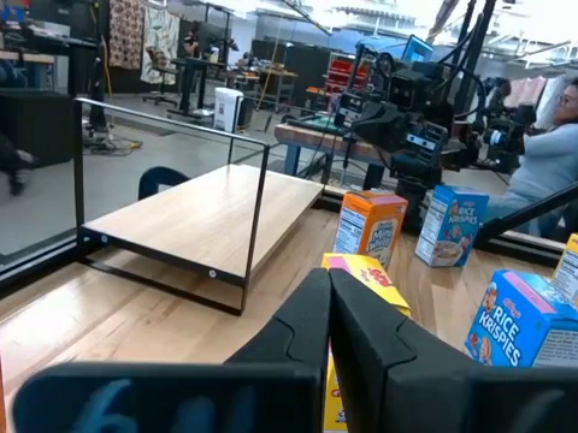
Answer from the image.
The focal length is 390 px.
Toward the blue cereal box at pixel <532, 331>, the orange box at pixel <372, 209> must move in the image in this vertical direction: down.
Left/right direction to push the blue cereal box at pixel <532, 331> to the orange box at pixel <372, 209>: left.
Compared with the orange box at pixel <372, 209>, the blue cereal box at pixel <532, 331> is, in distance from the camera, closer.
